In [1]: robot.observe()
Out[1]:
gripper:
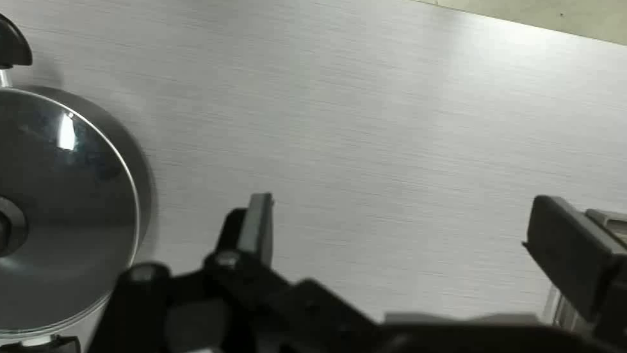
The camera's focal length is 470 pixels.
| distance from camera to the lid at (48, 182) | 17 in |
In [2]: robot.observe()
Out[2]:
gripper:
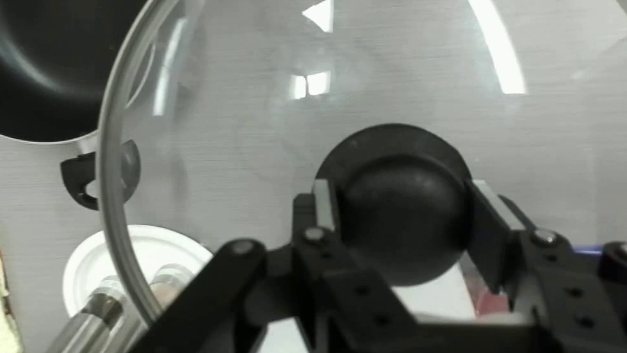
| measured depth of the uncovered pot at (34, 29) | 19 in |
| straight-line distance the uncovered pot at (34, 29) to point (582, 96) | 23 in |
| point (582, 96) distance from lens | 19 in |
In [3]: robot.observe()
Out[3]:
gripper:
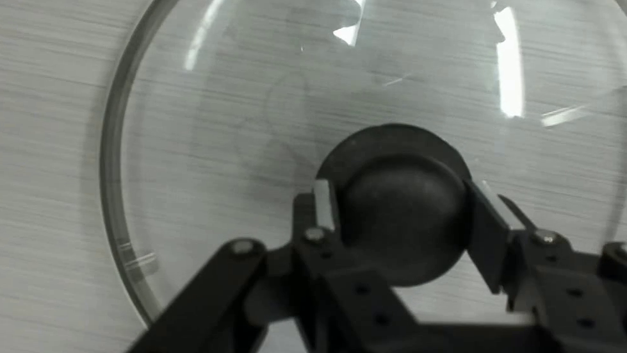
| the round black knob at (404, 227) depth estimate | 6 in |
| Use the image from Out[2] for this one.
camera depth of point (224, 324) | 4 in |
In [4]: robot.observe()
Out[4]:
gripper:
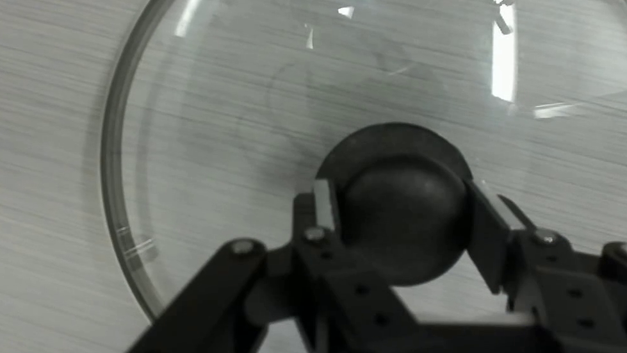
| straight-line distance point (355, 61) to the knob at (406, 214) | 3 in |
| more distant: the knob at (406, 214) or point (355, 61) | point (355, 61) |
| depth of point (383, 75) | 8 in |
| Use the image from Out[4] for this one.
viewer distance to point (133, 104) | 9 in |
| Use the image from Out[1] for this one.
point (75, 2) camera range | 20 in |
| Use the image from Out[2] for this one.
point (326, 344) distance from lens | 4 in |
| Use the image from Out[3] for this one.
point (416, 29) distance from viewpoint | 8 in |
